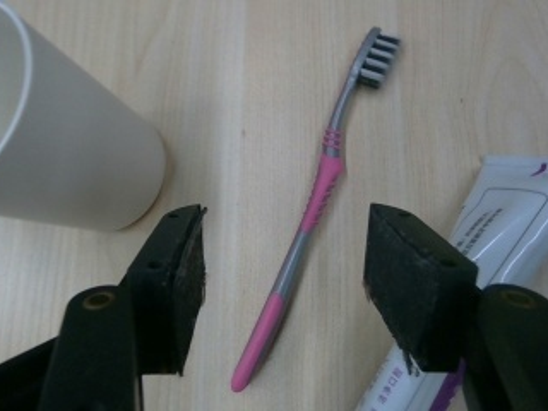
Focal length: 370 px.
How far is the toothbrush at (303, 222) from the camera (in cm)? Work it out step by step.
Real span ≈ 17.7 cm
Edge pixels: (233, 388), (383, 37)
Span in pixels = sqrt((383 - 233)^2 + (388 - 37)^2) = 382 px
Depth = focal length * real span / span in pixels = 370 * 17.7 / 382 = 17.1 cm
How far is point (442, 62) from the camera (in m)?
0.18
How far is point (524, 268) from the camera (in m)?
0.12
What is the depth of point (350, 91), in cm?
17.9
